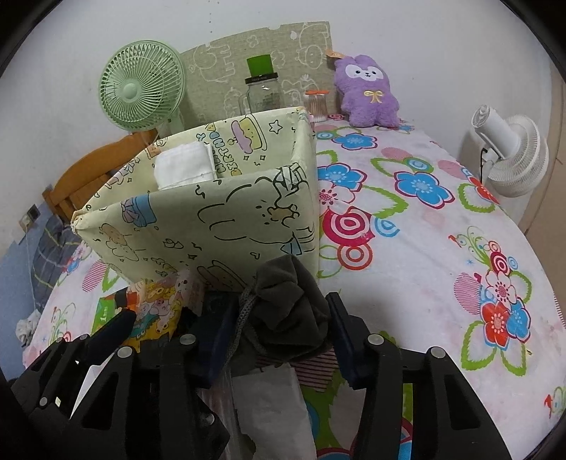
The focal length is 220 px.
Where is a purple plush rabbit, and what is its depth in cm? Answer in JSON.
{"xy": [368, 99], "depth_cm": 36.2}
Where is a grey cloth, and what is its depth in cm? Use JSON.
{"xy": [289, 315], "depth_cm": 9.6}
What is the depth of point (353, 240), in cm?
18.4
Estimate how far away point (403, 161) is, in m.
0.27
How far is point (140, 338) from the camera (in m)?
0.11
